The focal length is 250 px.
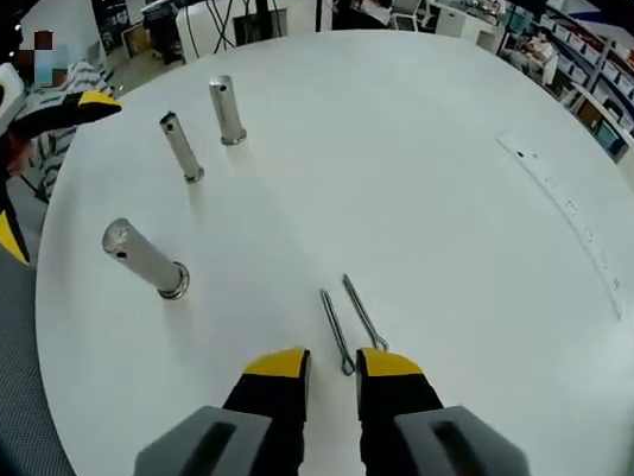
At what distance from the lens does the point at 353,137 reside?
218 mm

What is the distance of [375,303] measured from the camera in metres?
0.14

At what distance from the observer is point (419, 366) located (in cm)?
12.3

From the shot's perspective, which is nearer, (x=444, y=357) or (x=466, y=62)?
(x=444, y=357)

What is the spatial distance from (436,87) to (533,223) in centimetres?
24.3

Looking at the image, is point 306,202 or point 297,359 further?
point 306,202

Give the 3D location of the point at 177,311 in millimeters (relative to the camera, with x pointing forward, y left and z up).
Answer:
(138, 89, -47)

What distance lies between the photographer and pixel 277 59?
32.7cm

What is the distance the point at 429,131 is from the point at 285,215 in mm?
180

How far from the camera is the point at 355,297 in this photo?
144 millimetres

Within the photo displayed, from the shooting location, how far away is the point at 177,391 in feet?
0.37

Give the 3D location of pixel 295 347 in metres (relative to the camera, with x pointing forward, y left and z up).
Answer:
(0.130, 0.012, -0.061)

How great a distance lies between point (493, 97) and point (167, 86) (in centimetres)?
55.4

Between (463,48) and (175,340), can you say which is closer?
(175,340)

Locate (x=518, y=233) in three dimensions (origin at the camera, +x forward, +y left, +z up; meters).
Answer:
(0.169, -0.176, 0.005)

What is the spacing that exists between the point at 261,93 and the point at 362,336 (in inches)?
11.12

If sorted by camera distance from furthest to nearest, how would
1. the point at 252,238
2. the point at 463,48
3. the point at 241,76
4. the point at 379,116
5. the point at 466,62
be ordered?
the point at 463,48, the point at 466,62, the point at 241,76, the point at 379,116, the point at 252,238

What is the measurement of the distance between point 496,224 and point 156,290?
0.875 feet

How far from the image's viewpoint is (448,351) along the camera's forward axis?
0.414 ft

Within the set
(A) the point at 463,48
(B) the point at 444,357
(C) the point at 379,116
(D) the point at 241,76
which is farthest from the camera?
(A) the point at 463,48

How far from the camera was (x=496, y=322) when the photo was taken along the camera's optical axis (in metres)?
0.13

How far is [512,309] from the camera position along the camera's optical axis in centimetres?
13.6

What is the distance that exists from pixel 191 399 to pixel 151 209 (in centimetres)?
15.1
